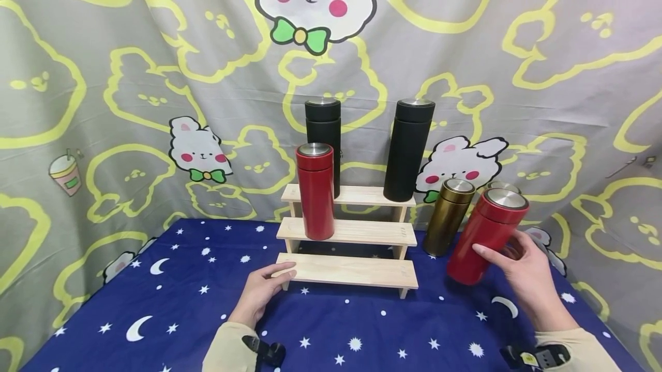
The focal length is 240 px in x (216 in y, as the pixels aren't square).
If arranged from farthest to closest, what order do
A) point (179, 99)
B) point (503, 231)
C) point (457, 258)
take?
point (179, 99) > point (457, 258) > point (503, 231)

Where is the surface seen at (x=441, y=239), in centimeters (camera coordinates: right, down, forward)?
(26.6, 14.0, 58.0)

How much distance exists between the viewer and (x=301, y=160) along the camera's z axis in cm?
40.0

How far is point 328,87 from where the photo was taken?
0.47 meters

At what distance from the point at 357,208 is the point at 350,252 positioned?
127 mm

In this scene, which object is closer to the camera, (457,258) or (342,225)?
(457,258)

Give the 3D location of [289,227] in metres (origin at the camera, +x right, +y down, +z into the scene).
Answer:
(-0.093, 0.100, 0.538)

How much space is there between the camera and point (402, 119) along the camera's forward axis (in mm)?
432

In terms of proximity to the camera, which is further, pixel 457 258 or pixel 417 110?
pixel 457 258

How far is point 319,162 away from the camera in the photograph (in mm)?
403

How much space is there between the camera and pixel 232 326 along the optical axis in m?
0.38

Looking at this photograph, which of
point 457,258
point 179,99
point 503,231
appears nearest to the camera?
point 503,231

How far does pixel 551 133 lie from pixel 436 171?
8.95 inches

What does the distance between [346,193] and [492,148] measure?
337 mm

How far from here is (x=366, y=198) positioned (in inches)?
21.20

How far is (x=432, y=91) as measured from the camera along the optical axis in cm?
44.9

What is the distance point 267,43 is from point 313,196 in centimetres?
31.3

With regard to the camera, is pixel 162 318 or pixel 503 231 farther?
pixel 162 318

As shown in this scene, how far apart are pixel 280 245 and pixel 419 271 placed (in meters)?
0.35

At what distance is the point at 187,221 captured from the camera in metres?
0.69

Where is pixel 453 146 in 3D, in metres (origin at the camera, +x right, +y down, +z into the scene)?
(0.265, -0.097, 0.521)

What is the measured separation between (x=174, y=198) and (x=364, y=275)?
561 millimetres

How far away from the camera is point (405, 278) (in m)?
0.49
